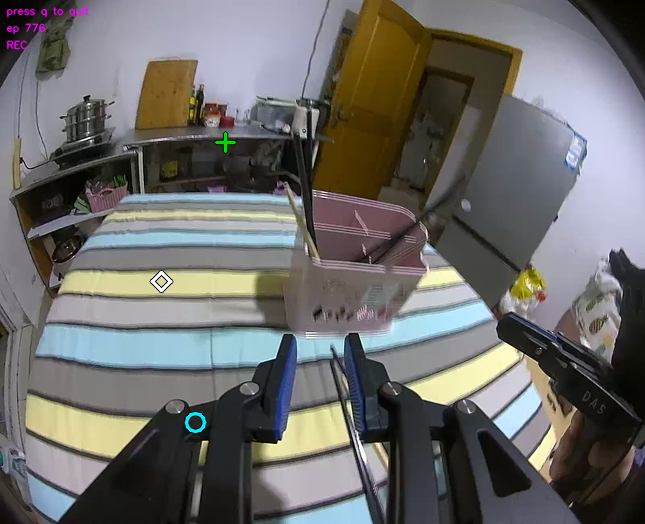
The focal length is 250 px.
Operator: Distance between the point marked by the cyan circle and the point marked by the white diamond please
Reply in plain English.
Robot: The point marked by the cyan circle and the point marked by the white diamond are 28.8 cm apart.
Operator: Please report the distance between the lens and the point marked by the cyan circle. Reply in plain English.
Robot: The range from the camera to the point marked by the cyan circle is 6.0 cm.
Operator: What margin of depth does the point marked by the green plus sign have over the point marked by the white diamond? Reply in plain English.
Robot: Along the optical axis, the point marked by the green plus sign is offset behind the point marked by the white diamond by 103.7 cm.
